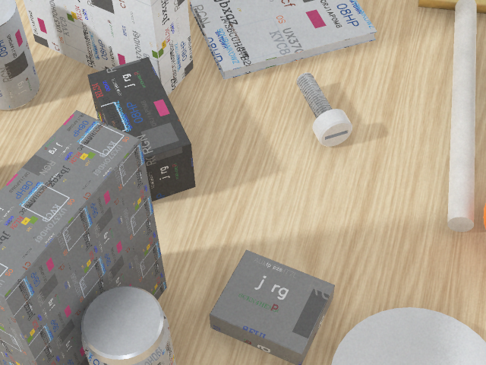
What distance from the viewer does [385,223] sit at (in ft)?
2.678

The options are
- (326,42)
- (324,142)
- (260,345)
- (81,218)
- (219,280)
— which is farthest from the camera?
(326,42)

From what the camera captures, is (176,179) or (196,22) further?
(196,22)

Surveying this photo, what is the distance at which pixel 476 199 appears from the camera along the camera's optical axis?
2.731 feet

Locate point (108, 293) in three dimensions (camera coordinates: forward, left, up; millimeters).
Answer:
(629, 101, -84)

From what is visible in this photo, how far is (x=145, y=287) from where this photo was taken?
729mm

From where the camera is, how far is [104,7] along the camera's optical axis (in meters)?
0.858

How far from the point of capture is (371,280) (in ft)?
2.552

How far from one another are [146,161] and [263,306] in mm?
177

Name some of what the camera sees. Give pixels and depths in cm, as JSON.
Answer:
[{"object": "bolt", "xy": [326, 119], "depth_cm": 85.3}, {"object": "box", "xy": [272, 307], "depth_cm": 73.3}]

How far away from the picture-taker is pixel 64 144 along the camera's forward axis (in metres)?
0.606

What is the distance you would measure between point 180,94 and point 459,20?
0.333m

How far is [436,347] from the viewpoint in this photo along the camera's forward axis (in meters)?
0.729

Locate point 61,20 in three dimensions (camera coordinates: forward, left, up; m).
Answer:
(0.918, 0.200, 0.179)

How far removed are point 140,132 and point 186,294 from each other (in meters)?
0.161

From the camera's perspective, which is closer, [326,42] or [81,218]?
[81,218]

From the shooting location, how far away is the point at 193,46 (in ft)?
3.195

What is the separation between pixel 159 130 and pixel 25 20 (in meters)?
0.308
